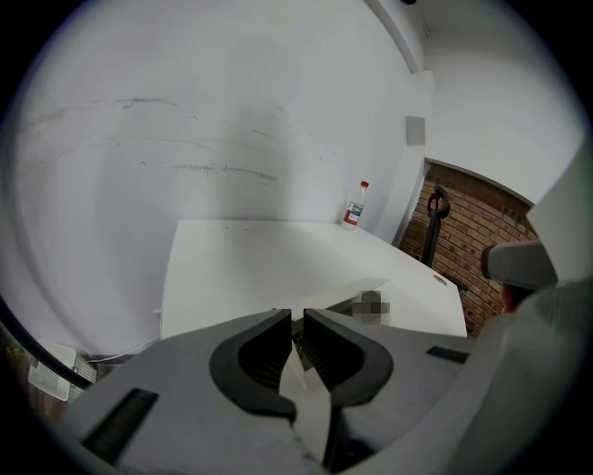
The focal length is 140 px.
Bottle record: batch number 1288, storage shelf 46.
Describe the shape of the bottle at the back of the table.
It is upright and roughly cylindrical, narrowing towards the top.
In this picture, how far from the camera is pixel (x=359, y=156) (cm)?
59.5 centimetres
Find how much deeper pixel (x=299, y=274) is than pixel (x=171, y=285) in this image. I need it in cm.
11.0 centimetres
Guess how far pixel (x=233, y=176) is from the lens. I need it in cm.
35.3 centimetres
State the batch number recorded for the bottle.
1288
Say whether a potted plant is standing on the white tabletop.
No, there isn't one.
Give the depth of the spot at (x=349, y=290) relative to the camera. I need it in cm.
25.2 centimetres
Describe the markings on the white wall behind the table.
The wall has dark, roughly horizontal scuffs and scratches.
